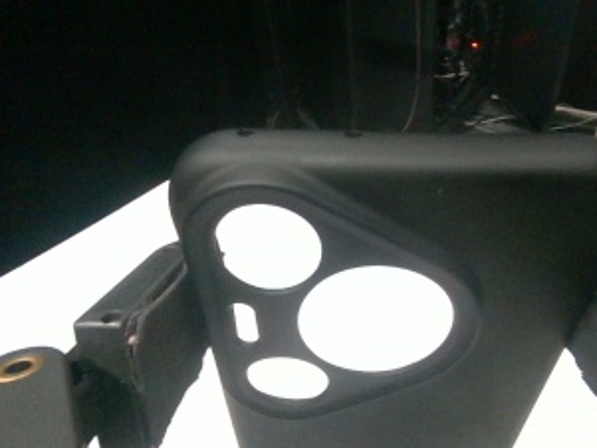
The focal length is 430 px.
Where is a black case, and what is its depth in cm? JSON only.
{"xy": [496, 213], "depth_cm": 6.8}
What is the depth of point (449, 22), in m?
1.746
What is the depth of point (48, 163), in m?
1.078
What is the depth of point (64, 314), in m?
0.421
